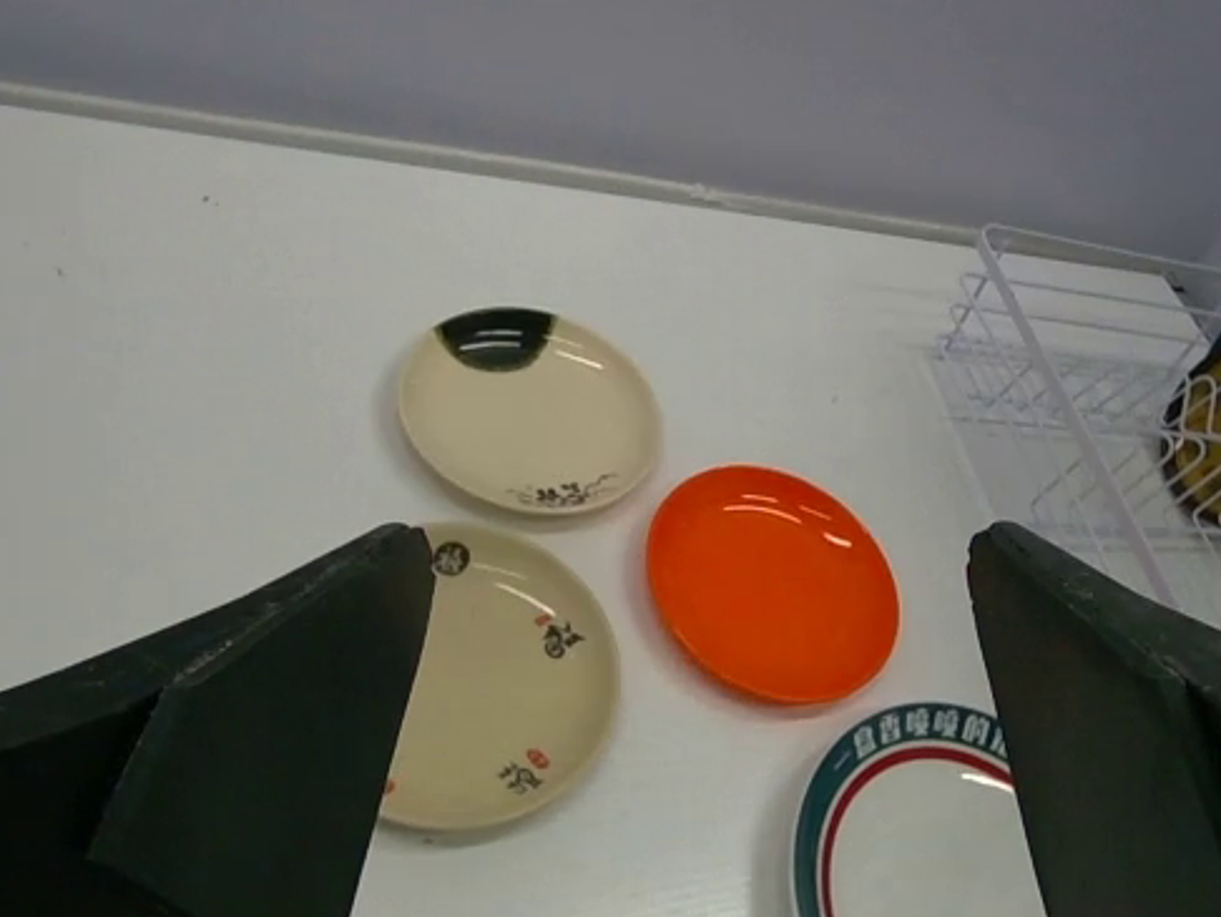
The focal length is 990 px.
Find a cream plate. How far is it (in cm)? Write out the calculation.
Pixel: (516, 692)
Edges: (489, 824), (532, 543)
Apparent size = √((532 - 489)² + (824 - 543)²) = 284 px
Real size ≈ 13.8 cm
Distance from the camera = focal length × real size / apparent size = 990 × 13.8 / 284 = 48.1 cm
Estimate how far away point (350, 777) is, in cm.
12.0
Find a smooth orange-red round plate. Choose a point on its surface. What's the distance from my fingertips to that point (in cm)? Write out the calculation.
Where the fingertips would meet: pixel (699, 538), depth ≈ 14.9 cm
Smooth orange-red round plate: pixel (772, 581), depth ≈ 55.1 cm
Forward = object depth - fingertip depth = 55.1 - 14.9 = 40.2 cm
Right of the fingertips ≈ 2.5 cm
Down from the fingertips ≈ 6.8 cm
Total distance = √(forward² + right² + down²) = √(40.2² + 2.5² + 6.8²) = 40.8 cm
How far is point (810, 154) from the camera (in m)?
0.812
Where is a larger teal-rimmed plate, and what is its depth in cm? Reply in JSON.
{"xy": [918, 905], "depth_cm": 46.3}
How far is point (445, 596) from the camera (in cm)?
47.3
